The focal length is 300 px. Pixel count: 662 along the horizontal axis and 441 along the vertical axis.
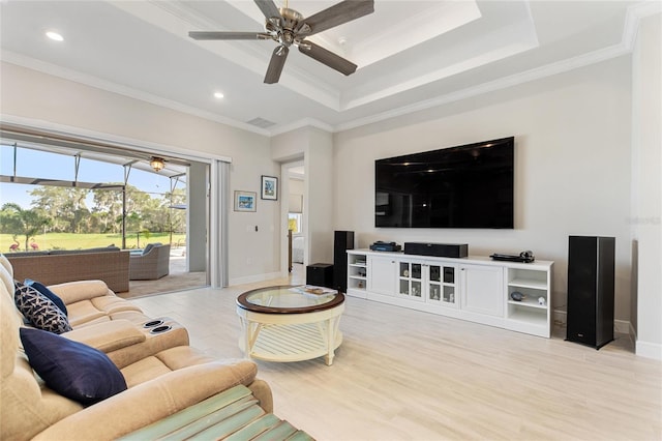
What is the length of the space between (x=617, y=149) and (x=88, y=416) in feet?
14.5

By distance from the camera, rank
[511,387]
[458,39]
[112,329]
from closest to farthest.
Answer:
1. [112,329]
2. [511,387]
3. [458,39]

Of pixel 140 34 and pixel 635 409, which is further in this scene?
pixel 140 34

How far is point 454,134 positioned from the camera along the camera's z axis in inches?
164

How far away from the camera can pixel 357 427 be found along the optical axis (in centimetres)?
168

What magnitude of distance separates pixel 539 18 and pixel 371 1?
5.93 feet

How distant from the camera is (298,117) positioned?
5090 mm

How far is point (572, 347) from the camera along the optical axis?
2.73 m

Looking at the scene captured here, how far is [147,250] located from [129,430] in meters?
5.96

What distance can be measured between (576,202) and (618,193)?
1.10 ft

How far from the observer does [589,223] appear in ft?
10.5

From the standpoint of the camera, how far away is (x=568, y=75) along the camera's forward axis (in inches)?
132

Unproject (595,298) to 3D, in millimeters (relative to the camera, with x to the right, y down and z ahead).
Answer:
(2344, 693, 2680)

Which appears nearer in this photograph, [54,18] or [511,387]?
[511,387]

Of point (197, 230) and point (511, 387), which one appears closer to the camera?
point (511, 387)

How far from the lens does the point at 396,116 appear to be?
188 inches

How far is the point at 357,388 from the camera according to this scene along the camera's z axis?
2.05 metres

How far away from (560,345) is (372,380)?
1.91 meters

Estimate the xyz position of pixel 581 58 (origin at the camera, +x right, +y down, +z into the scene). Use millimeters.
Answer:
(2695, -1739, 3246)

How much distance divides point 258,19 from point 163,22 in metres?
0.87

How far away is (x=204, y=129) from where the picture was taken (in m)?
4.96

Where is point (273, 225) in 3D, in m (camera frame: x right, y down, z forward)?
(-1.13, 0.09, 5.97)

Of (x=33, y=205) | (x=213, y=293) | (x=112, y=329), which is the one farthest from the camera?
(x=33, y=205)
